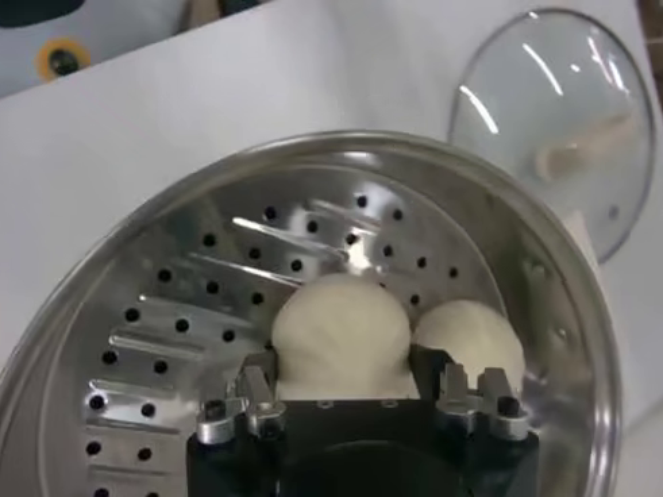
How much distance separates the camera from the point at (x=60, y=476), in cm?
approximately 20.8 cm
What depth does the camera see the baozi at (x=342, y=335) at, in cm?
approximately 21.8 cm
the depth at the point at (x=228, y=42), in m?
approximately 0.372 m
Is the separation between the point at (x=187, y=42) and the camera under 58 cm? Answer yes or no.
yes
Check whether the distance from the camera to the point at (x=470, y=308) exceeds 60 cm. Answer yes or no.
no
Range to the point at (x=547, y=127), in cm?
approximately 49.2 cm
